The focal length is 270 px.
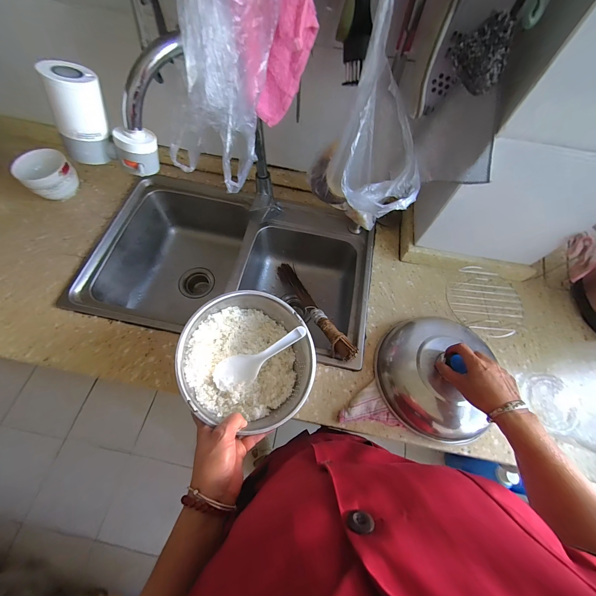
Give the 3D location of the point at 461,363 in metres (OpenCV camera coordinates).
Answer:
(0.290, 0.116, 0.473)

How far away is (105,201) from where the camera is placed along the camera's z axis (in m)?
0.75

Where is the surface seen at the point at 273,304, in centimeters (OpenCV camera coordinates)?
(-4.2, 1.2, 45.6)

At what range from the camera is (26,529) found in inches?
42.82

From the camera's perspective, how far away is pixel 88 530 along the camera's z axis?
1097 millimetres

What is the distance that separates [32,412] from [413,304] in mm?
1773

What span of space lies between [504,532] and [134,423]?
1.53 m

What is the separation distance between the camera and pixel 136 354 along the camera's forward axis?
561 mm

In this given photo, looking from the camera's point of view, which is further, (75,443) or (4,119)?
(75,443)

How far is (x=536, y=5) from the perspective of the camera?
0.31 metres

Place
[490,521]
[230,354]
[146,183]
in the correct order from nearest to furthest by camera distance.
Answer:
[490,521], [230,354], [146,183]

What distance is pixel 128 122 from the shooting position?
390 mm

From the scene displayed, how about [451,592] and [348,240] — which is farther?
[348,240]

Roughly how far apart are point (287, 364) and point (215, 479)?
0.710 feet

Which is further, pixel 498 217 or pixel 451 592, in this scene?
pixel 498 217

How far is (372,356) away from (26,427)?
166.2 centimetres

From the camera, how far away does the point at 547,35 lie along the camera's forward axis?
32.7cm

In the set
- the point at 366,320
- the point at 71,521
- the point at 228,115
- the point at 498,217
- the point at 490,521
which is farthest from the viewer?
the point at 71,521

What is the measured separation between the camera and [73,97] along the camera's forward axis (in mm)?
354

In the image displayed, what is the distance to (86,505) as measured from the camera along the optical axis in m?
1.16

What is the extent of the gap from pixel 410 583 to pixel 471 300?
63.0cm

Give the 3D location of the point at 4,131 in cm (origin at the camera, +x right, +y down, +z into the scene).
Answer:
(-90.7, -51.4, 82.7)

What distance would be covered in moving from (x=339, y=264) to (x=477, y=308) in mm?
366
